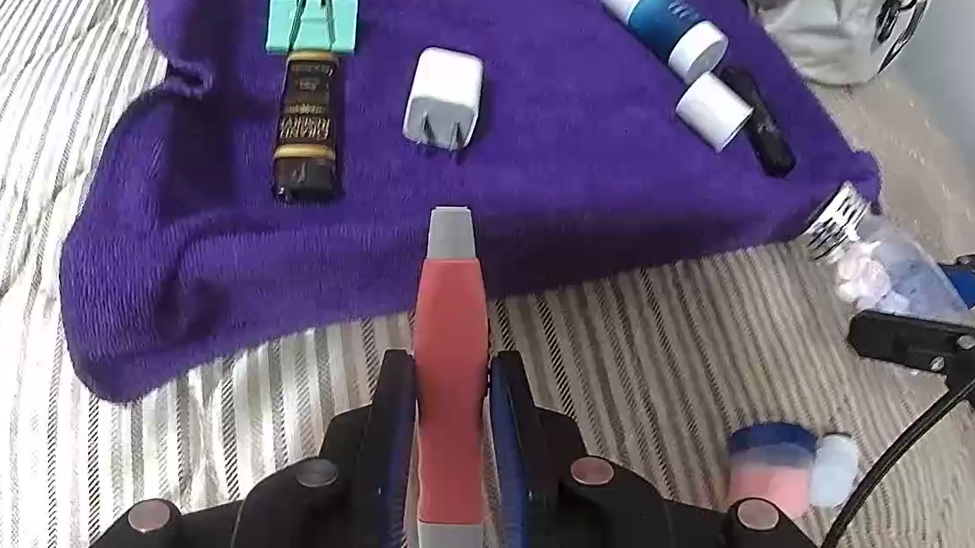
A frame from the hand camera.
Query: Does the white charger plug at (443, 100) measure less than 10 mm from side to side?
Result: No
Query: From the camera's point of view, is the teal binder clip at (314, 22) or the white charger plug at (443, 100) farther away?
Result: teal binder clip
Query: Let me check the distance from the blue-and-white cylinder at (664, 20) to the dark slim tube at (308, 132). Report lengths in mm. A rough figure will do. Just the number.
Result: 203
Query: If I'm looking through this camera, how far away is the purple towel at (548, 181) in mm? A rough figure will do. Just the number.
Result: 224
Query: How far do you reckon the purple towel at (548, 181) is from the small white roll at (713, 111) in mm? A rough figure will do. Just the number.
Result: 100
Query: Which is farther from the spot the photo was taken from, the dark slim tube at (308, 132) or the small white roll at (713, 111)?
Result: small white roll
